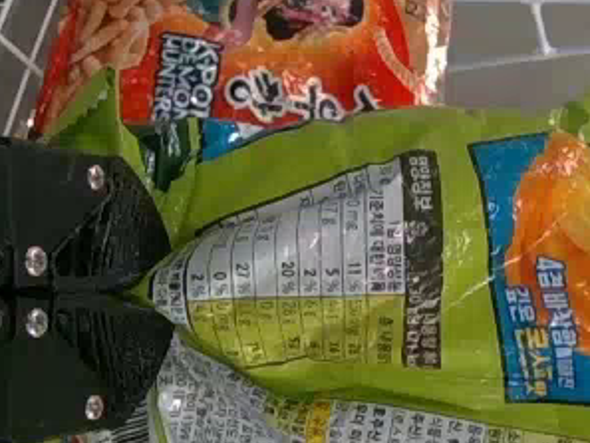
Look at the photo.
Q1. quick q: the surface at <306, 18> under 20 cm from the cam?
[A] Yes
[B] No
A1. B

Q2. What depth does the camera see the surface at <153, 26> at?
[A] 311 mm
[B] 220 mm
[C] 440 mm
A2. C

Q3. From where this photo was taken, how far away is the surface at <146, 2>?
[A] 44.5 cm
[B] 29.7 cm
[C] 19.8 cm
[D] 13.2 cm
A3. A

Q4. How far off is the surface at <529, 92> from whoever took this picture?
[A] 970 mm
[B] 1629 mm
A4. B

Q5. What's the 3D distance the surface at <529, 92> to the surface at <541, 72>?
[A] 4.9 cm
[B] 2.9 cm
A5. A

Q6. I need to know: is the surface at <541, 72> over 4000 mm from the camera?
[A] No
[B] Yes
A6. A

